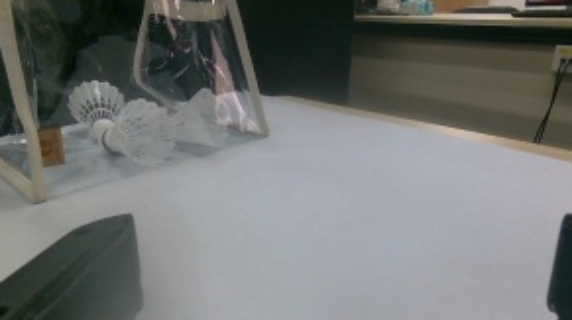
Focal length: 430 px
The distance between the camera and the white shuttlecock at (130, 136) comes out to forty centimetres.
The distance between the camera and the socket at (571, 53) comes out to one hundred eighteen centimetres.
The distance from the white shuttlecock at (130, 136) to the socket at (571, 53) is one hundred twenty-four centimetres.
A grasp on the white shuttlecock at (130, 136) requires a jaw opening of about six centimetres.
